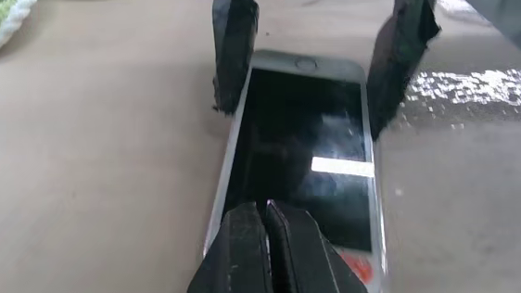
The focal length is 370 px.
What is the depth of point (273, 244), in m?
0.08
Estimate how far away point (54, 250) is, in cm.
12.8
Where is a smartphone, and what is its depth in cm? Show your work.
Pixel: (300, 149)
Endpoints: (224, 156), (378, 192)
Size in pixels = √((378 - 224)² + (192 - 156)²) = 158 px
True size ≈ 5.6 cm
Distance from the camera = focal length × true size / size in pixels = 370 × 5.6 / 158 = 13.1 cm
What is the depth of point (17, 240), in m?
0.13
